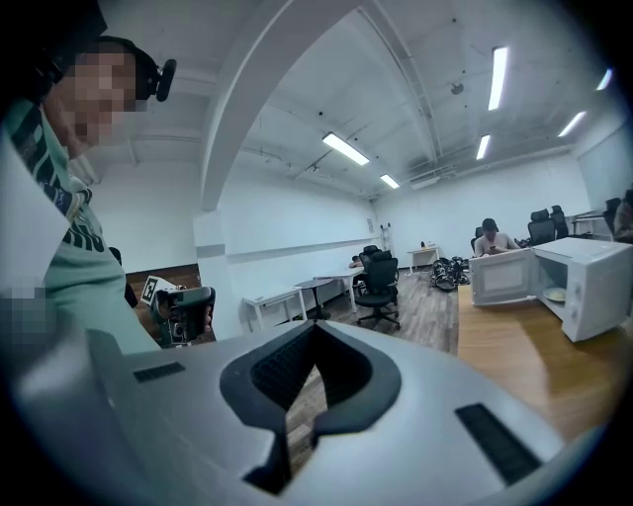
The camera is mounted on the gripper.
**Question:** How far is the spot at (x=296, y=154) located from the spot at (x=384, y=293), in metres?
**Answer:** ~3.10 m.

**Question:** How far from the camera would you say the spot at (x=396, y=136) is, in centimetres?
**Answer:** ~270 cm.

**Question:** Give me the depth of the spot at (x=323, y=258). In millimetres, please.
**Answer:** ~3665 mm.

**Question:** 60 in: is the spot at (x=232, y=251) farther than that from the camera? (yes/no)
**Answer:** Yes.

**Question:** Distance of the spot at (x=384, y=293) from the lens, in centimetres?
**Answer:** ~221 cm.

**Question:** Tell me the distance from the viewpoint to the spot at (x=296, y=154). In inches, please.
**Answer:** ~107 in.

